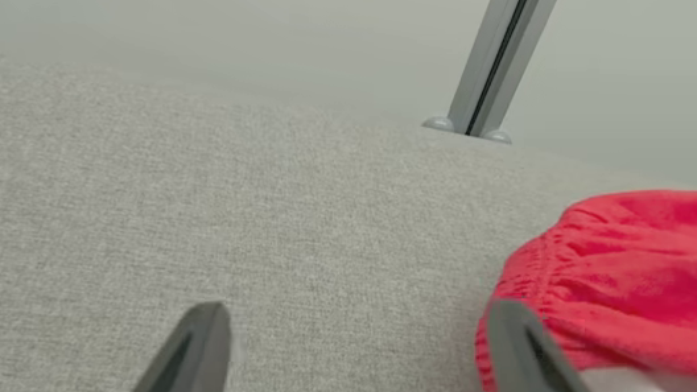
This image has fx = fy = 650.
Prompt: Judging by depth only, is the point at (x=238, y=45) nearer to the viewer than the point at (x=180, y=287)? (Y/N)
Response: N

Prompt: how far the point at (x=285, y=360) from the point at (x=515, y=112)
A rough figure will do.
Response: 0.60 m

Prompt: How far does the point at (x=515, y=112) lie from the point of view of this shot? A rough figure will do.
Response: 0.74 m

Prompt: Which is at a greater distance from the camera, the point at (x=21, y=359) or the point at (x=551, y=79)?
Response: the point at (x=551, y=79)

